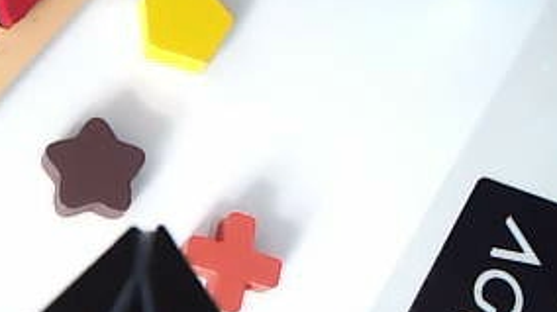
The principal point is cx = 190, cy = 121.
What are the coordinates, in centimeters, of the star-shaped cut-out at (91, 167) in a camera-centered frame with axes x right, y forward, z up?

(-3.3, 29.2, -1.5)

